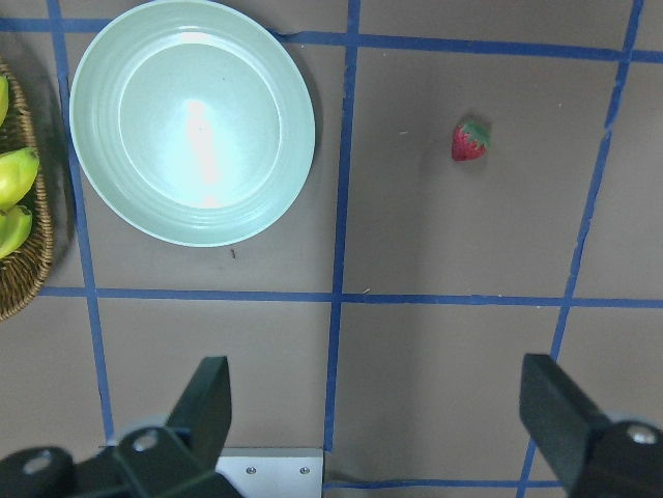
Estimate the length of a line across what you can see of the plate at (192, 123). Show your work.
Physical span ~ 19.4 cm
Edge pixels: (70, 122), (313, 122)
Apparent span = 313 - 70 = 243 px
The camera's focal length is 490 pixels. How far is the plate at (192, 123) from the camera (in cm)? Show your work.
Distance from the camera = focal length * physical span / apparent span = 490 * 19.4 / 243 = 39.1 cm
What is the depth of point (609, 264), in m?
0.485
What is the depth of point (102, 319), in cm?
47.5
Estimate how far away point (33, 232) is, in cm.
41.1
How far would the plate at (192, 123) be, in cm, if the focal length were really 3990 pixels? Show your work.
Distance from the camera = focal length * physical span / apparent span = 3990 * 19.4 / 243 = 318.5 cm
